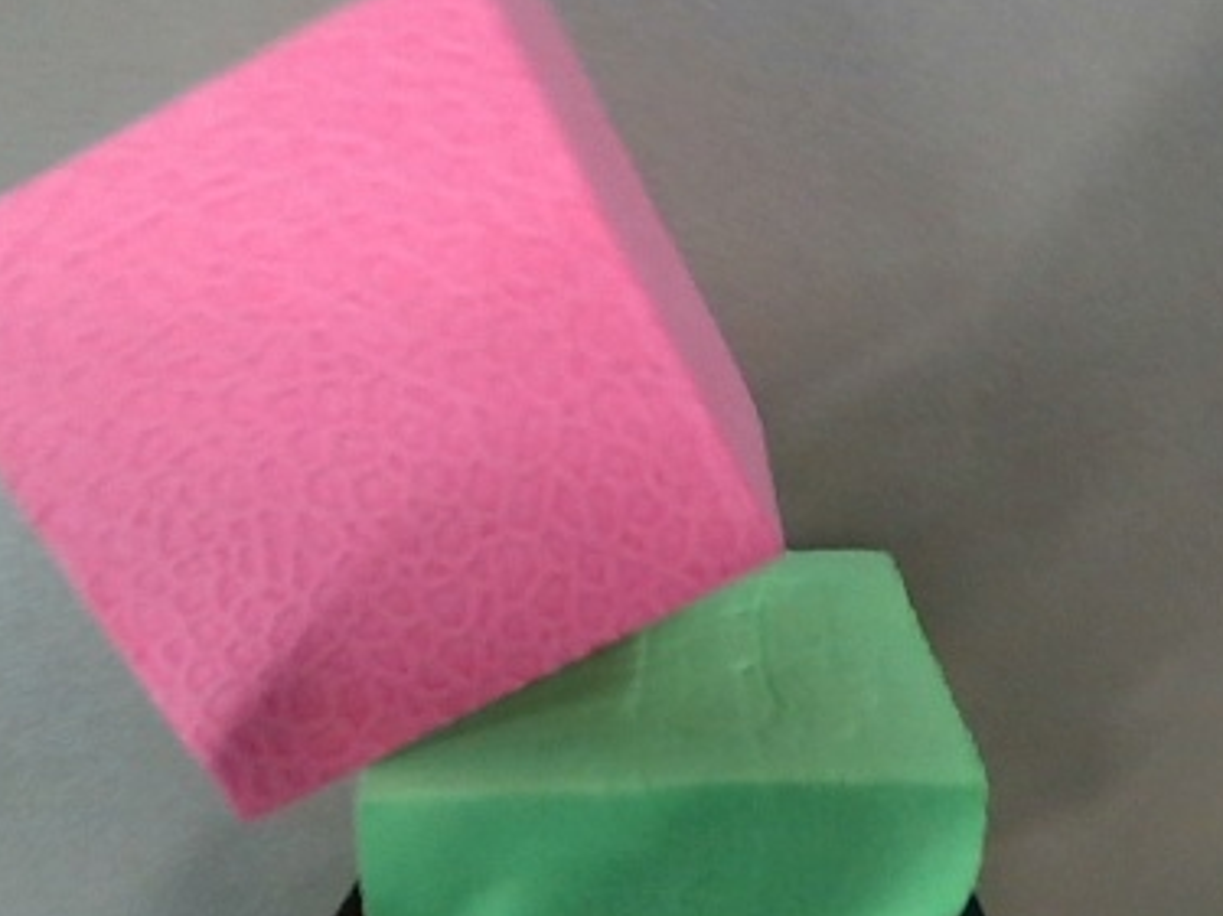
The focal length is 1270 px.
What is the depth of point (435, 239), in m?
0.096
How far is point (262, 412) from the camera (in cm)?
9.8
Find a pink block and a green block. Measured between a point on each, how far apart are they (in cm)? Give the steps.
Pink block: at (344, 373), depth ≈ 9.7 cm
Green block: at (663, 878), depth ≈ 11.5 cm
Gap in the image plane ≈ 5.1 cm
Depth gap = 11.5 − 9.7 = 1.8 cm
Total distance = √(gap in the image plane² + depth gap²) = √(5.1² + 1.8²) = 5.4 cm
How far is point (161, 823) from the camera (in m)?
0.182
